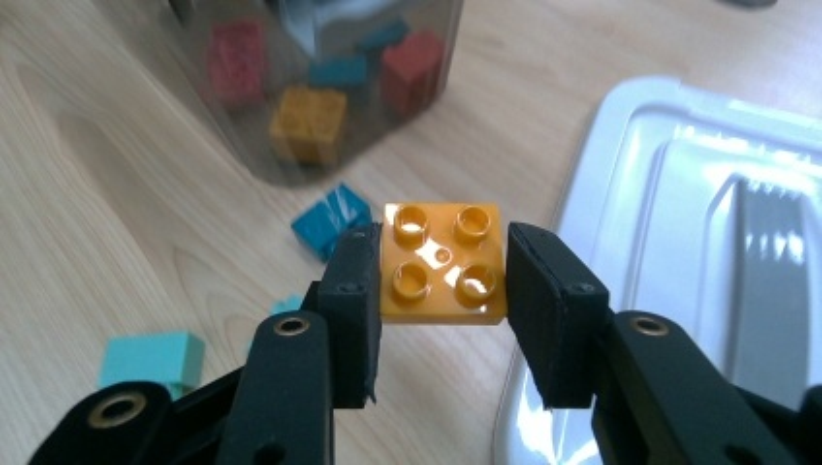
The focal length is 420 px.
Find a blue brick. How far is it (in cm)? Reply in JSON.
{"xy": [338, 214], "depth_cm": 18.9}
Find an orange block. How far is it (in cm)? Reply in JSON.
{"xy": [441, 260], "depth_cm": 10.2}
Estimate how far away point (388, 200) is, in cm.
21.0
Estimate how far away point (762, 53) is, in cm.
26.1
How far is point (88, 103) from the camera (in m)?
0.247
